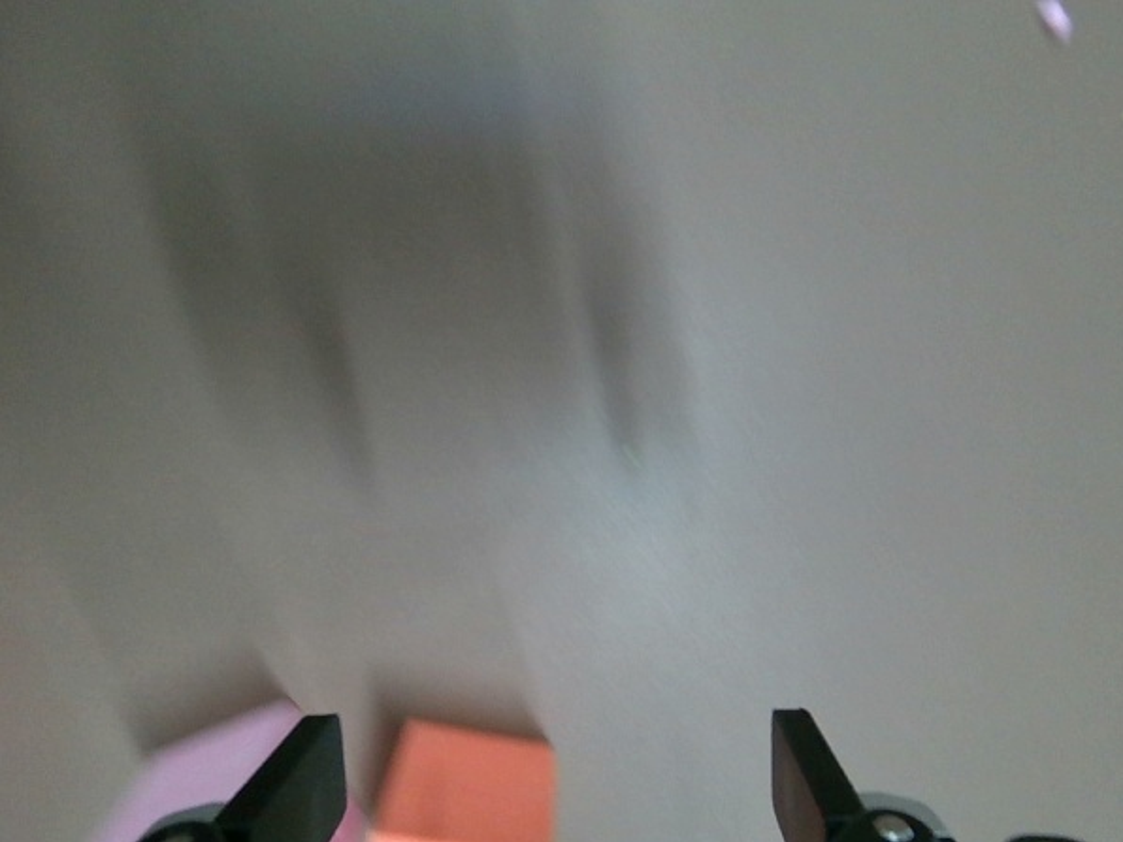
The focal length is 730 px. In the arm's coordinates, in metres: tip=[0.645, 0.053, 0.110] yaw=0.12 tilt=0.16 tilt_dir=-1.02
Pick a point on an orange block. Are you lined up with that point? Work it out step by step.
Orange block: pixel (462, 833)
Spot straight below the gripper: (554, 539)
Gap right in the picture: about -0.035 m
Gap up in the picture: about -0.086 m
Picture right, in the arm's axes = (cos(yaw), sin(yaw)) = (cos(0.12), sin(0.12)) = (0.993, 0.120)
Picture up, in the arm's axes = (-sin(yaw), cos(yaw)) = (-0.120, 0.993)
Move = gap right * picture right + gap up * picture up = -0.035 * (0.993, 0.120) + (-0.086) * (-0.120, 0.993) = (-0.024, -0.090) m
Goal = tip + move = (0.645, 0.053) + (-0.024, -0.090) = (0.621, -0.037) m
Length of the move = sqrt((-0.024)^2 + (-0.090)^2) = 0.093 m
Lined up (within 0.02 m)? 0.093 >= 0.02, so no
